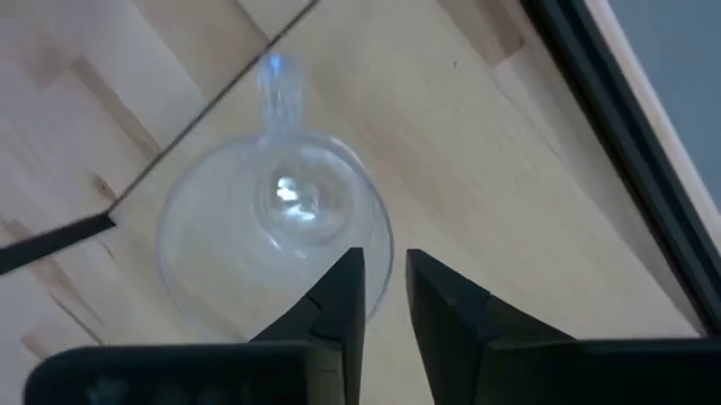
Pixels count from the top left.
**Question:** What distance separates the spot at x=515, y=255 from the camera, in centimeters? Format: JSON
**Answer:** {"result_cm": 20.2}

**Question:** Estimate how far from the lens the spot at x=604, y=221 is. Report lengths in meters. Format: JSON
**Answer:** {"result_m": 0.198}

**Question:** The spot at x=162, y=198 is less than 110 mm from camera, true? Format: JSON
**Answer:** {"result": false}

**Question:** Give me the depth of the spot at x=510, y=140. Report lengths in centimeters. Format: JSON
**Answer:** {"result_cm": 18.8}

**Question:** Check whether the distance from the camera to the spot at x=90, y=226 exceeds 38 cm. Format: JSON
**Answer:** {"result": false}

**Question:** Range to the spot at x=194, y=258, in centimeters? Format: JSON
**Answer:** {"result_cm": 20.1}

